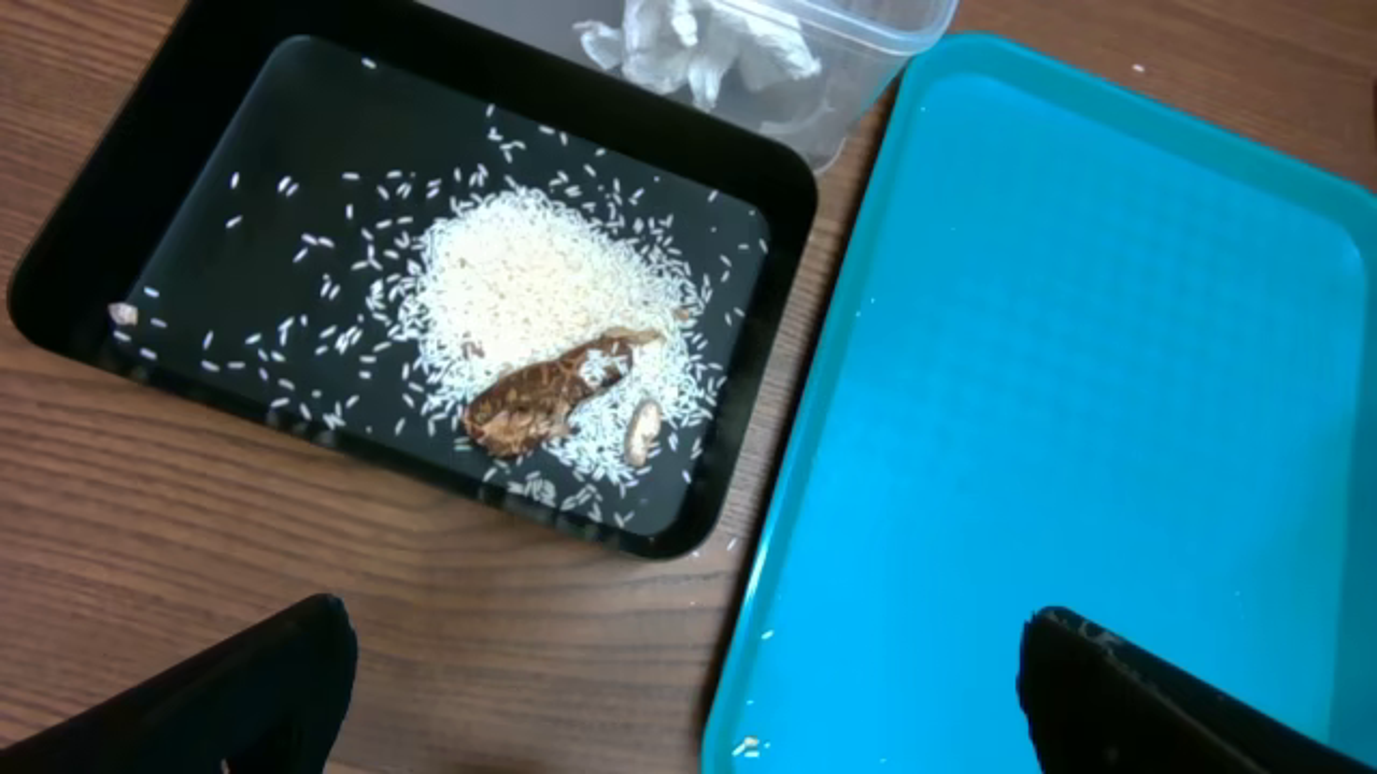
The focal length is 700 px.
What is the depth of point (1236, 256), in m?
0.375
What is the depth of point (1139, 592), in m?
0.325
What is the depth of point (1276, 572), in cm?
33.7
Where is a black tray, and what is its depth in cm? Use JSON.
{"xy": [261, 106], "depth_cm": 31.0}
